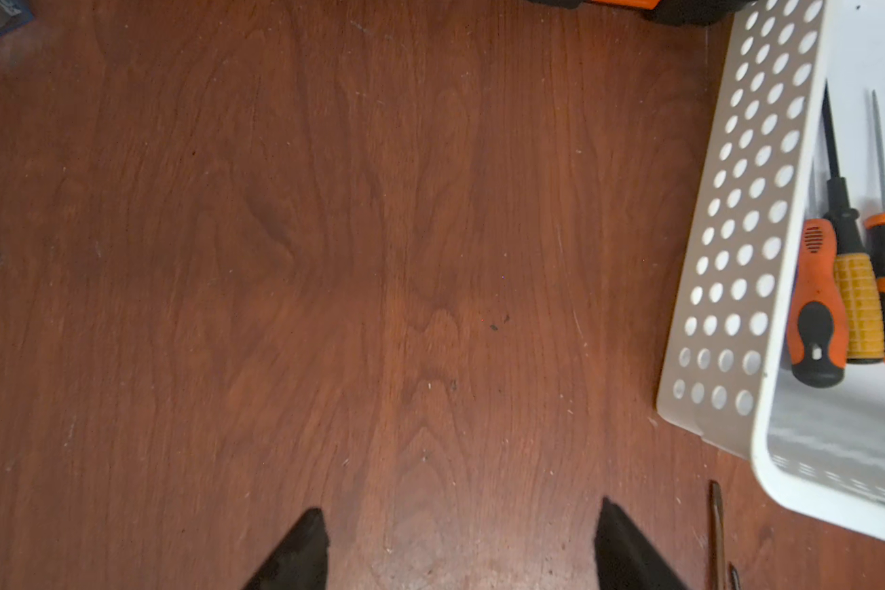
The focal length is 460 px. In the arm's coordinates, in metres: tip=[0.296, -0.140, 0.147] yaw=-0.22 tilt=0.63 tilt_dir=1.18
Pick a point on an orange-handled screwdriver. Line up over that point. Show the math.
Orange-handled screwdriver: at (817, 314)
Spot straight below the gripper: (427, 415)
Offset right in the image ≈ 0.200 m
Offset up in the image ≈ 0.046 m
Image right, in the arm's axes = (cos(yaw), sin(yaw)) = (cos(-0.22), sin(-0.22)) = (0.976, -0.218)
Image up, in the arm's axes = (-sin(yaw), cos(yaw)) = (0.218, 0.976)
Move = offset right × image right + offset up × image up = 0.200 × (0.976, -0.218) + 0.046 × (0.218, 0.976) = (0.205, 0.001) m
Goal = tip + move = (0.296, -0.140) + (0.205, 0.001) = (0.501, -0.139) m
Distance to move = √(0.205² + 0.001²) = 0.205 m
Lined up already (within 0.02 m)? 0.205 ≥ 0.02, so no
